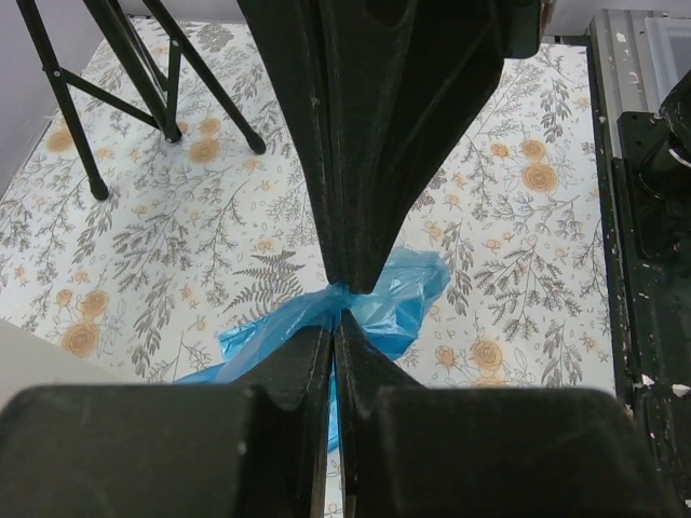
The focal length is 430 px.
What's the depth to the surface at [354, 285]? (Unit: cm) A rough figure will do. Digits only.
12
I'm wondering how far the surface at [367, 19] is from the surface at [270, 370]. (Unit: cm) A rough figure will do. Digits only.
7
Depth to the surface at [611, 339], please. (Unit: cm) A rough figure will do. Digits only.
40
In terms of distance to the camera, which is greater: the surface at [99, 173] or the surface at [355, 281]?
surface at [99, 173]
